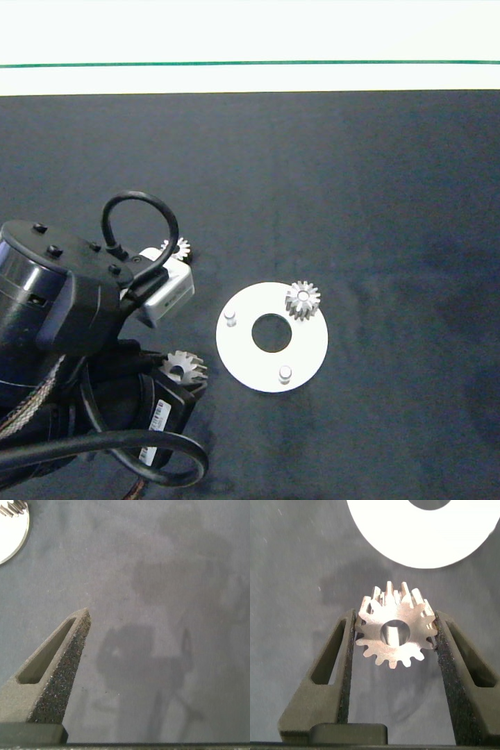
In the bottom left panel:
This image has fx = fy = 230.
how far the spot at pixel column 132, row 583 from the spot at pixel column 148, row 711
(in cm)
~18.3 cm.

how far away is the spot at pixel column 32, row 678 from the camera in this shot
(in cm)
~8.9 cm.

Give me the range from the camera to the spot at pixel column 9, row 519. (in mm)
~318 mm.

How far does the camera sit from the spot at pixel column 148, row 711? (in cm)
~31.7 cm.

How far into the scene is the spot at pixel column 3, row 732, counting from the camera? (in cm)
~6.7 cm.

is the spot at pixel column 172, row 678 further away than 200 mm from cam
Yes.

